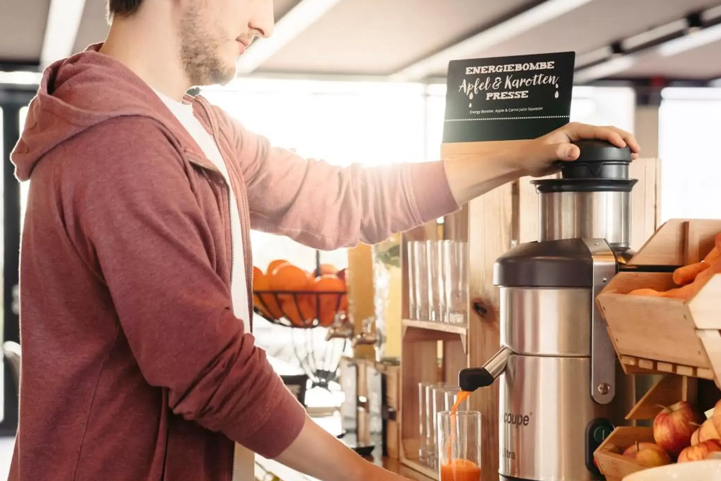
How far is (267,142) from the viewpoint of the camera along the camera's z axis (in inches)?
76.5

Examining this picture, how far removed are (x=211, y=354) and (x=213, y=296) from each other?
0.07 meters

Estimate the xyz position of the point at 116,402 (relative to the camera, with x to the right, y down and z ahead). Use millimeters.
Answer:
(-313, 208, 1368)

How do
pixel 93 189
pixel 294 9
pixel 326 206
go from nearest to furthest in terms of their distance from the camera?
pixel 93 189 → pixel 326 206 → pixel 294 9

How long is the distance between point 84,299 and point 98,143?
0.20m

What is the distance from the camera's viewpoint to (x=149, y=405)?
4.53 ft

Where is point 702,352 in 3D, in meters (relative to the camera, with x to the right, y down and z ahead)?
(0.41, 0.13, 1.28)

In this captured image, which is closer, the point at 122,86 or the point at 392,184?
the point at 122,86

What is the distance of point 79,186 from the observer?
1.31 metres

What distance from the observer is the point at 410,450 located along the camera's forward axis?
7.36ft

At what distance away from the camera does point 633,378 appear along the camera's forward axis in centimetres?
163

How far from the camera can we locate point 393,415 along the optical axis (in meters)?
2.33

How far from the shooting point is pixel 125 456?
54.0 inches

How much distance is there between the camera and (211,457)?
143cm

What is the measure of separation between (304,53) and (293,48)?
210 millimetres

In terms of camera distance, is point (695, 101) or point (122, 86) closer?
point (122, 86)

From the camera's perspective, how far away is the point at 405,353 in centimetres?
230

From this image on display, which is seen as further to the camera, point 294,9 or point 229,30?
point 294,9

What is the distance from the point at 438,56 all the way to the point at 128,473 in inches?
273

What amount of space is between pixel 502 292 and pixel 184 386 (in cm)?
61

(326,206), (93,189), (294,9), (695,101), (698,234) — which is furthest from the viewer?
(695,101)

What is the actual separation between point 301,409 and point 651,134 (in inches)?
324

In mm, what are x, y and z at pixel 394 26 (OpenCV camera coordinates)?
(226, -1419, 7170)
